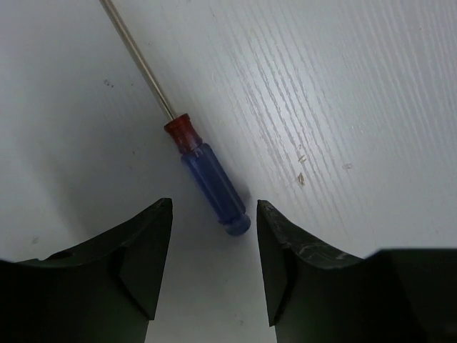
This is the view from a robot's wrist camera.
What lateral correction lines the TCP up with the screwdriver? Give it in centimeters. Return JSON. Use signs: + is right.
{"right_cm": -0.8}
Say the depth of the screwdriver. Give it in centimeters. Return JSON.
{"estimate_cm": 15.0}
